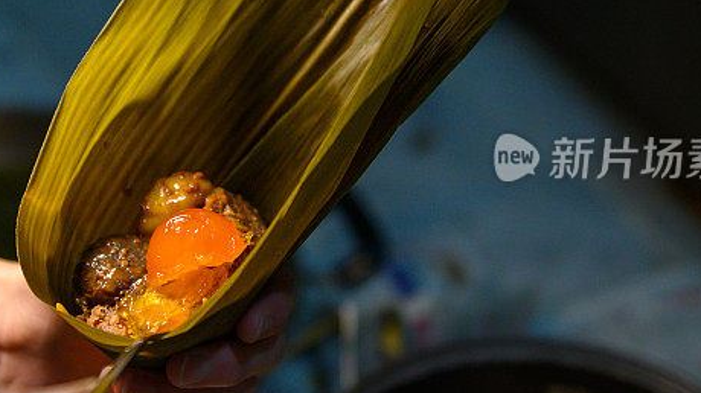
width of the orange egg yolk in scene: 3.2 centimetres
